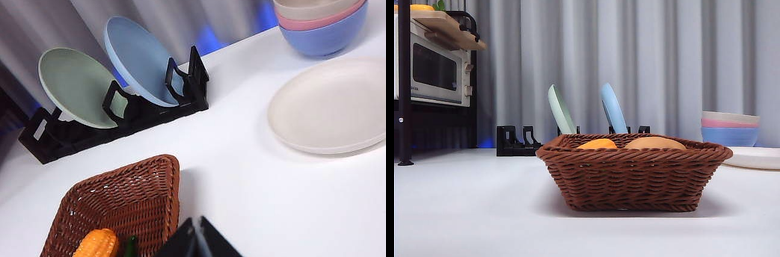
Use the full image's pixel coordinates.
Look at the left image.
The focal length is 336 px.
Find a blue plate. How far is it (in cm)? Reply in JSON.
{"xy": [138, 61], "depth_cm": 64.3}
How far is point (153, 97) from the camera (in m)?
0.587
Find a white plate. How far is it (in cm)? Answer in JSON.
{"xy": [344, 102], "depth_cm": 49.9}
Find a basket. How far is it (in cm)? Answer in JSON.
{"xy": [138, 196], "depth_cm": 51.3}
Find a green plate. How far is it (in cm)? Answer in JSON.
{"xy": [79, 87], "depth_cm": 68.0}
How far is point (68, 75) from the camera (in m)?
0.671
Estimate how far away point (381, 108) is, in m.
0.462
